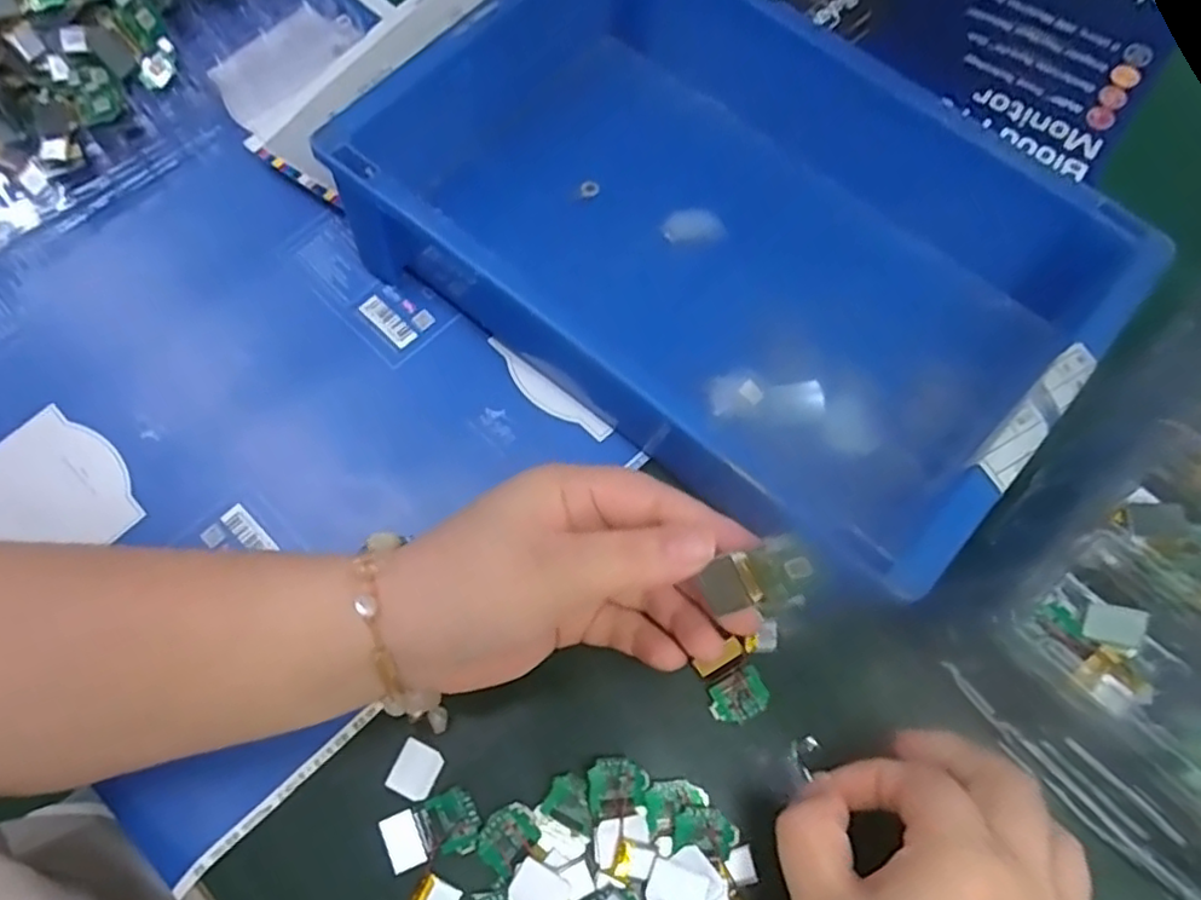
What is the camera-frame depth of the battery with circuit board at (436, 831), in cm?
30.5
